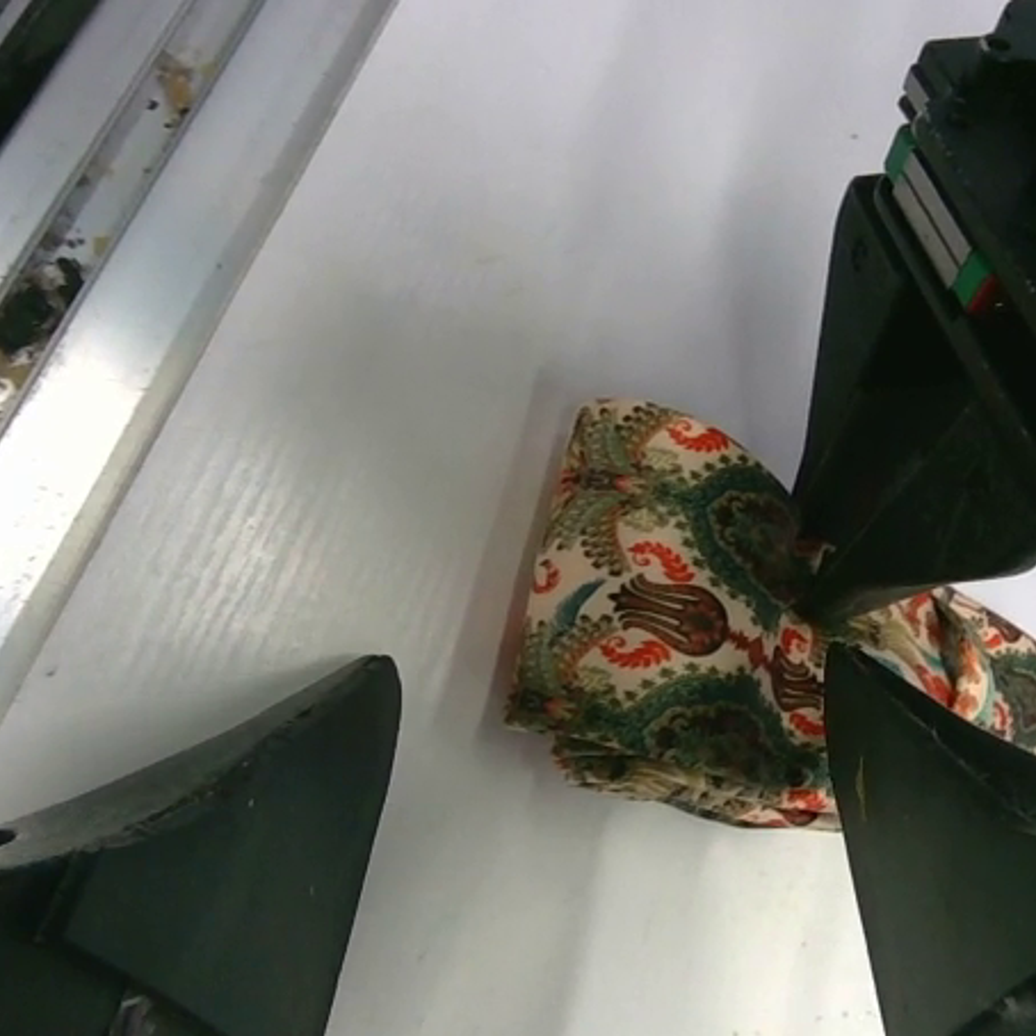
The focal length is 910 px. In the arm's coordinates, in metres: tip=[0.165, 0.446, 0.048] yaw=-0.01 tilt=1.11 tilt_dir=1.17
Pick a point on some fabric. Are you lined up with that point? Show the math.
Fabric: at (667, 672)
Spot straight below the gripper: (607, 670)
Offset right in the picture ~ 0.004 m
Offset up in the picture ~ 0.000 m
Picture right, in the arm's axes = (cos(yaw), sin(yaw)) = (cos(-0.01), sin(-0.01)) = (1.000, -0.010)
Picture up, in the arm's axes = (-sin(yaw), cos(yaw)) = (0.010, 1.000)
Move = offset right * picture right + offset up * picture up = 0.004 * (1.000, -0.010) + 0.000 * (0.010, 1.000) = (0.004, 0.000) m
Target = tip + move = (0.165, 0.446) + (0.004, 0.000) = (0.169, 0.446) m
Length of the move = sqrt(0.004**2 + 0.000**2) = 0.004 m
Lined up (within 0.02 m)? 0.004 < 0.02, so yes
